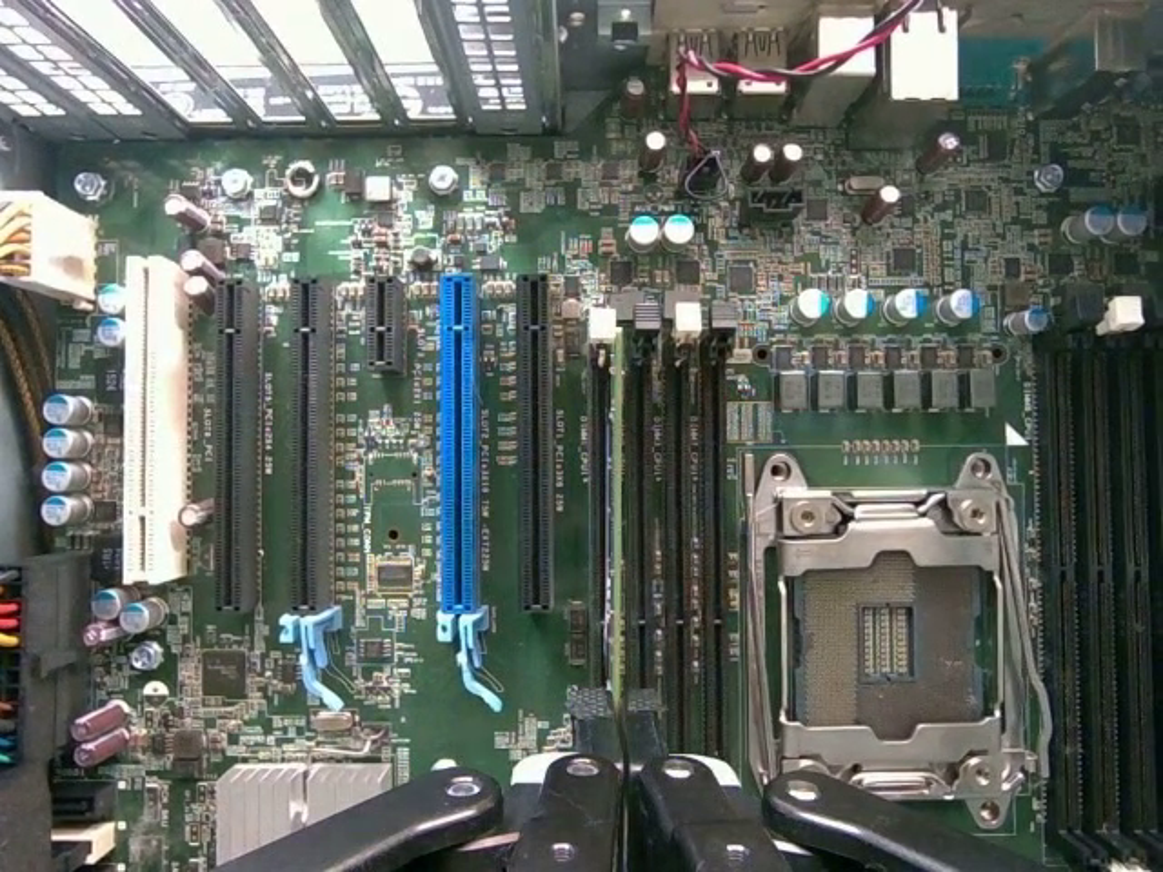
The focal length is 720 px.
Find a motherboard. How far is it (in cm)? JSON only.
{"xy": [515, 426], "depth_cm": 20.0}
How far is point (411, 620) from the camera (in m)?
0.198
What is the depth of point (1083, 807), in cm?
19.4
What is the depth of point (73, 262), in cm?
19.2
